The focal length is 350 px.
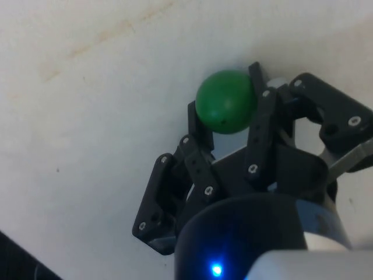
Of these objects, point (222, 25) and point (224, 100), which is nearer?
point (224, 100)

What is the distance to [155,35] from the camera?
25.4 cm

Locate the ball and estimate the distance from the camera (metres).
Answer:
[225,102], 0.218 metres

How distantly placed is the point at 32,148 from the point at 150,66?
0.17m

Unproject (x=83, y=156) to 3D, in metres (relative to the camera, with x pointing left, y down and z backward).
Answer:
(0.103, 0.010, -0.351)

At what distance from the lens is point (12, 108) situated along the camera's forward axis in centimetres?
32.7

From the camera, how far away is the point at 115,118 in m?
0.31

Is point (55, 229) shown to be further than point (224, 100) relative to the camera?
Yes

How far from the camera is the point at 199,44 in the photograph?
25.2 centimetres

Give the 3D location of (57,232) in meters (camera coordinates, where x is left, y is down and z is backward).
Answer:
(0.163, 0.108, -0.447)

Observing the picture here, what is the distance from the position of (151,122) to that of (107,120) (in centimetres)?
4.1

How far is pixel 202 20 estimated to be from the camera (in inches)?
9.49

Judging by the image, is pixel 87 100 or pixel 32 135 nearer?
pixel 87 100

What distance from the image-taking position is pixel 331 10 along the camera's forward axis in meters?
0.22

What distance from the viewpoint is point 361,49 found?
0.23 metres

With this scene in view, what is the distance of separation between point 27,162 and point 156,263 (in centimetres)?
19.8

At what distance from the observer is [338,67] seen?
243 mm

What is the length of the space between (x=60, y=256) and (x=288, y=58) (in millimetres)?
399
